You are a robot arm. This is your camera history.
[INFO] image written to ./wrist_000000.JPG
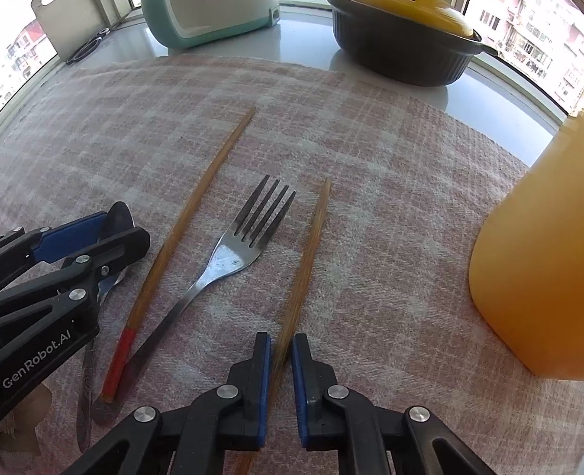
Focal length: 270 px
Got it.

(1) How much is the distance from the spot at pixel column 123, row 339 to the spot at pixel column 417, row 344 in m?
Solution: 0.158 m.
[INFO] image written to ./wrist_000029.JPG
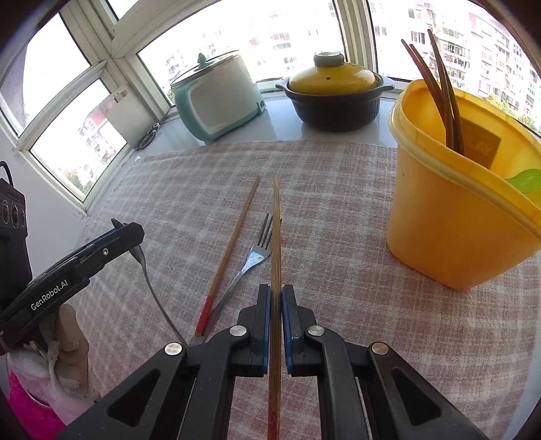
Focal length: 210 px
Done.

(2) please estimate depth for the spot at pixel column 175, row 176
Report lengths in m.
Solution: 0.366 m.
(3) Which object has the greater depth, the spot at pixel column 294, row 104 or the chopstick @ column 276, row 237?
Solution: The spot at pixel column 294, row 104.
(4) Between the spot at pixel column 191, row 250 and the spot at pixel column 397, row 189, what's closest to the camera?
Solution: The spot at pixel column 397, row 189.
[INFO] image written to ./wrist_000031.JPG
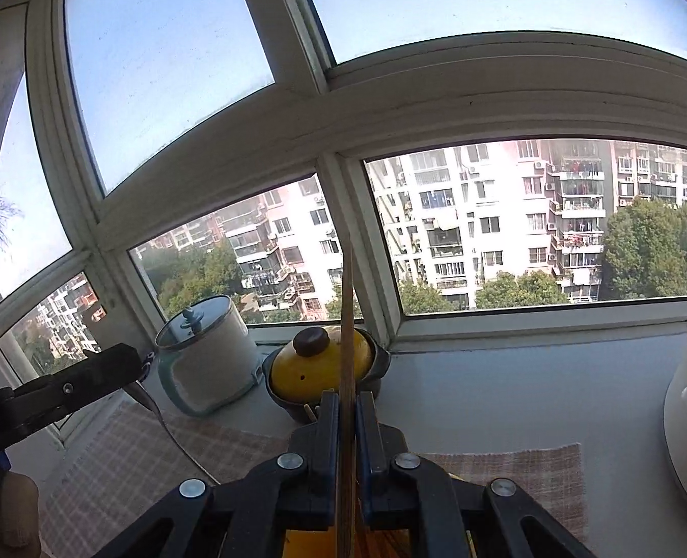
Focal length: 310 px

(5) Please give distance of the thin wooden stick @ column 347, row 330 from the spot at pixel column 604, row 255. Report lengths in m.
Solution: 0.489 m.
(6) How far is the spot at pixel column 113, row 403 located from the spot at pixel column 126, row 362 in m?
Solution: 0.766 m.
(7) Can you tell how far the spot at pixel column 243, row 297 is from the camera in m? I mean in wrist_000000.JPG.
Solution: 0.132 m.
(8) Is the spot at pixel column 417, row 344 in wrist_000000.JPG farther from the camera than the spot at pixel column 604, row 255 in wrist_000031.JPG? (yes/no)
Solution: No.
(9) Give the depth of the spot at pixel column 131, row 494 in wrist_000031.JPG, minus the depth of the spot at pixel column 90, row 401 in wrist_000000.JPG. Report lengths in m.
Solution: 0.240 m.
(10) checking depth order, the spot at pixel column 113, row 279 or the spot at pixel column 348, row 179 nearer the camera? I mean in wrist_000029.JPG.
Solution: The spot at pixel column 348, row 179.
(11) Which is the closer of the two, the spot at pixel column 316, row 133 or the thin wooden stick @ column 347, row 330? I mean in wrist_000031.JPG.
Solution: The thin wooden stick @ column 347, row 330.
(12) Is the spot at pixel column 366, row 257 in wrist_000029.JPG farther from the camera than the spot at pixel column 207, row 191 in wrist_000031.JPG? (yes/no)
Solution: No.
